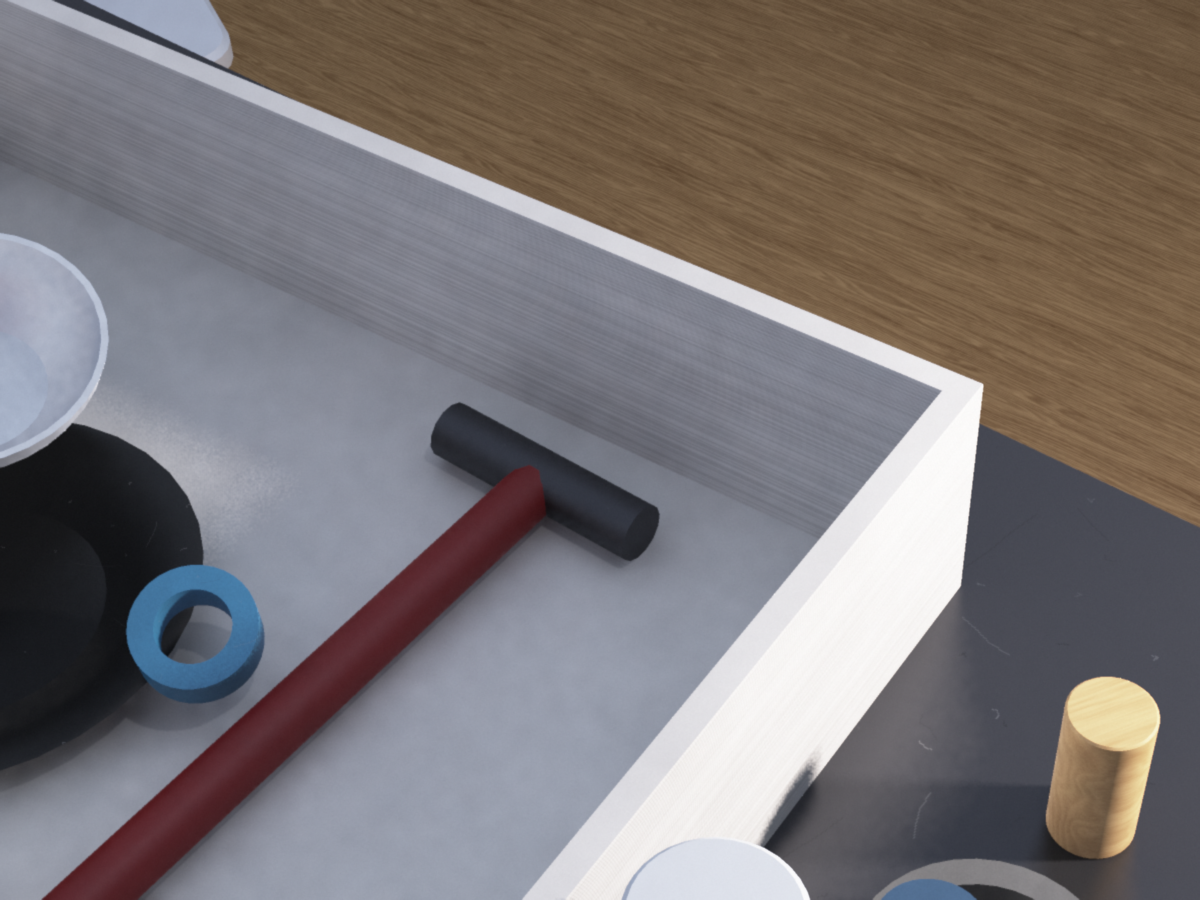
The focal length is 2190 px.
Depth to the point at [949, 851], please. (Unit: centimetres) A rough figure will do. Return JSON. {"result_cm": 85}
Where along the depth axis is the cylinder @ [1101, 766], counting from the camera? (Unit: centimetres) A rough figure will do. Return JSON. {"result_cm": 80}
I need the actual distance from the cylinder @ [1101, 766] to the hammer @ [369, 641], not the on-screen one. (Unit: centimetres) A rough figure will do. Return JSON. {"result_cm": 30}
